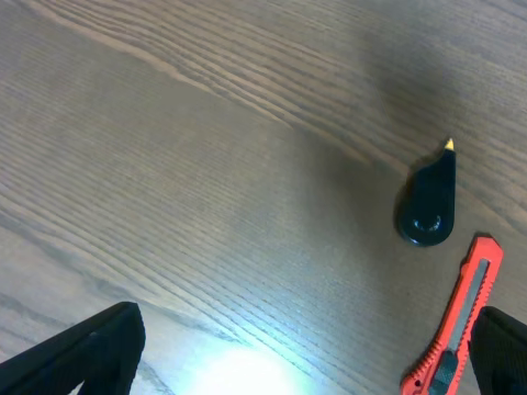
Relative to my fingertips, how far to the side is the orange box cutter at pixel (435, 377)?
a. left 10 cm
b. right 10 cm
b.

How much does the wrist need to advance for the fingertips to be even with the orange box cutter at pixel (435, 377)?
a. 11 cm
b. 17 cm
c. 26 cm
d. 40 cm
a.

